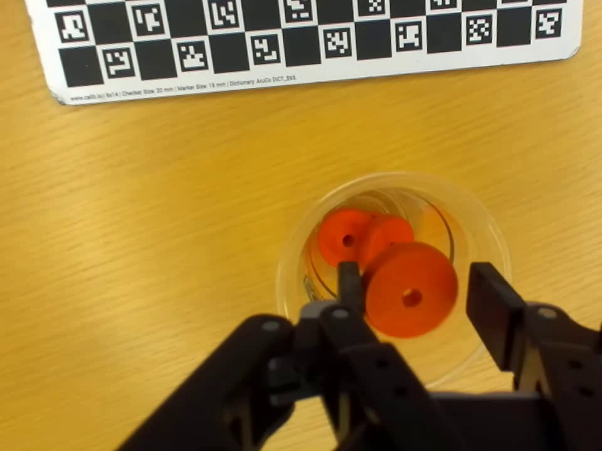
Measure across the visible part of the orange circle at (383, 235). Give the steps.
True size ≈ 3.1 cm
Edge pixels: (359, 249), (408, 221)
Apparent size = √((408 - 359)² + (249 - 221)²) = 56 px
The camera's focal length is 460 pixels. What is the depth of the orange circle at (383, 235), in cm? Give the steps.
Distance from the camera = focal length · true size / apparent size = 460 · 3.1 / 56 = 25.5 cm
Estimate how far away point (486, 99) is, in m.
0.27
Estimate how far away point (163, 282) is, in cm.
28.8
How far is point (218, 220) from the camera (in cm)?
28.1
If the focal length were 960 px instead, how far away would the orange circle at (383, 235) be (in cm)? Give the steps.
Distance from the camera = focal length · true size / apparent size = 960 · 3.1 / 56 = 53.1 cm
